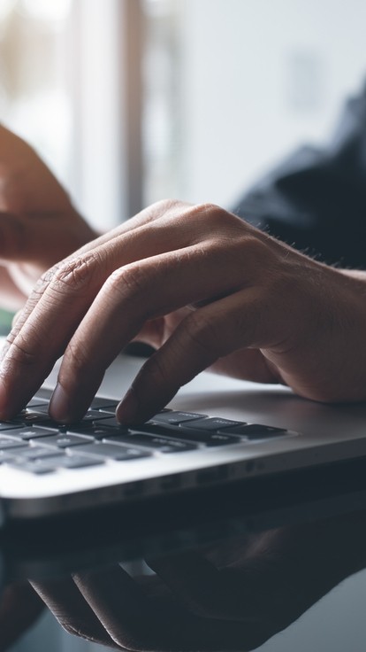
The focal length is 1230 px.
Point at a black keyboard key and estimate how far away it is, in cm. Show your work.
Pixel: (186, 434)
Opposite edges: (132, 427), (240, 442)
Span in pixels = sqrt((240 - 132)**2 + (442 - 427)**2) = 109 px
True span ~ 3.6 cm
Depth = focal length * true span / span in pixels = 1230 * 3.6 / 109 = 40.6 cm
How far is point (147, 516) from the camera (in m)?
0.368
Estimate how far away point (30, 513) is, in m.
0.346
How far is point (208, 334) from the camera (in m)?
0.429
